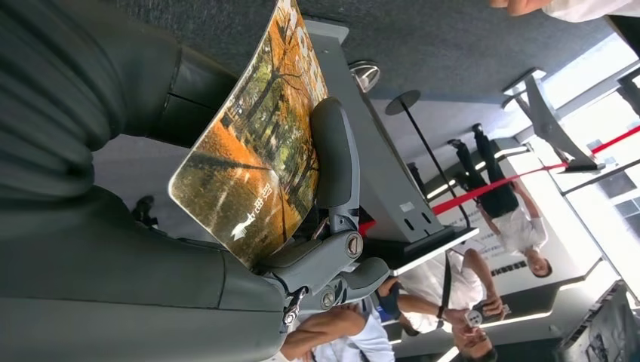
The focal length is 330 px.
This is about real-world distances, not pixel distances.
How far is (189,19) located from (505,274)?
5.459 m

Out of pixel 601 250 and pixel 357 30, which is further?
pixel 601 250

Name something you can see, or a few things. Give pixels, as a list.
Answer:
- card (252, 162)

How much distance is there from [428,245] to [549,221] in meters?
4.652

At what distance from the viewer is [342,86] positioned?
4.302 feet

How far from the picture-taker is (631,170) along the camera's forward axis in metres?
4.394

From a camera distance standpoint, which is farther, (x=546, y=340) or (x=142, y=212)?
(x=546, y=340)

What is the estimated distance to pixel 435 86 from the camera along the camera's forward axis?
2.422 metres

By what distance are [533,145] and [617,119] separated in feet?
3.913

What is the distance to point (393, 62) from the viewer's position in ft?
6.117

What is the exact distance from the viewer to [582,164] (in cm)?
270.3

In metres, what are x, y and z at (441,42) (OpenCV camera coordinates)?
(0.713, -0.829, 1.877)

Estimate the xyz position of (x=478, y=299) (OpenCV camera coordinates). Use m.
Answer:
(0.910, 0.655, 1.840)

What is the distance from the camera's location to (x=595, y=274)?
4366 millimetres

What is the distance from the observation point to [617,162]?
14.747 ft

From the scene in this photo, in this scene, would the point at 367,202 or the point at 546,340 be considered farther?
the point at 546,340

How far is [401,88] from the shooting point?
2217mm

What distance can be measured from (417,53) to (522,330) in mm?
4938
